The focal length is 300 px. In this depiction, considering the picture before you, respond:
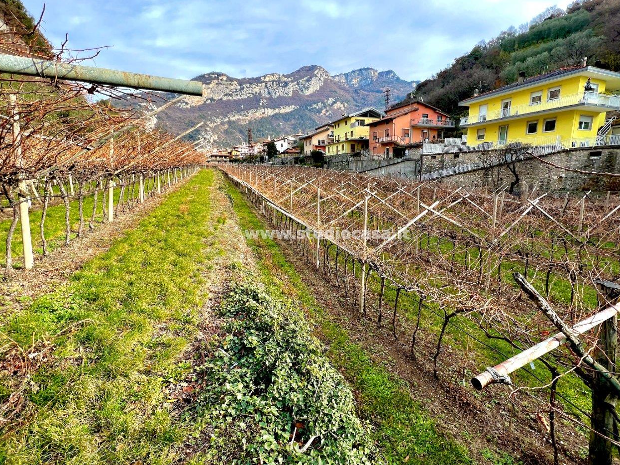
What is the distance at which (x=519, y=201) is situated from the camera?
44.4 ft

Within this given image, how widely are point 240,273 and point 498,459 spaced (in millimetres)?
6563

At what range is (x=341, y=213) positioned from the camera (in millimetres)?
14554

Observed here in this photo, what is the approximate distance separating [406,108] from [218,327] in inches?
1706

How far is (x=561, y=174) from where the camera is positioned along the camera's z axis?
18995mm

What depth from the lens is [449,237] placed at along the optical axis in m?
10.2

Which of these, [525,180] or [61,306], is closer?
[61,306]

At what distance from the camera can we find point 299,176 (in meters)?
29.5

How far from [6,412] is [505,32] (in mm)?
87433

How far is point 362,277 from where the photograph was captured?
23.6ft

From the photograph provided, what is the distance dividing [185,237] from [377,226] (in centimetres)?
884

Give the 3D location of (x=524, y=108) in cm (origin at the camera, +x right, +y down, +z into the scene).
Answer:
(1819, -1050, 2442)

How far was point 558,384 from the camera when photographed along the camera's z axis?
5.27 meters

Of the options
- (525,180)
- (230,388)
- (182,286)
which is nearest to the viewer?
(230,388)

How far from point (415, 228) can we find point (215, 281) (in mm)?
6785

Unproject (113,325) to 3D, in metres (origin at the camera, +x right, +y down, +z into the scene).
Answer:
(-3.23, 1.54, 5.18)

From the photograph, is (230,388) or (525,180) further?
(525,180)

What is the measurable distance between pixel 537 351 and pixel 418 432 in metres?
3.10

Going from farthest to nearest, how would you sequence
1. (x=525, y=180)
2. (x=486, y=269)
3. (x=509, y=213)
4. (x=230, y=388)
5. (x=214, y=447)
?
(x=525, y=180), (x=509, y=213), (x=486, y=269), (x=230, y=388), (x=214, y=447)

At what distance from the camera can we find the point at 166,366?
459cm

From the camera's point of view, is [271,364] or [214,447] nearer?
[214,447]

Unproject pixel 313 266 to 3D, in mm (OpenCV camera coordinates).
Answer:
(150, 1279, 11289)

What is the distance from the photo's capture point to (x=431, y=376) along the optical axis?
17.9 feet
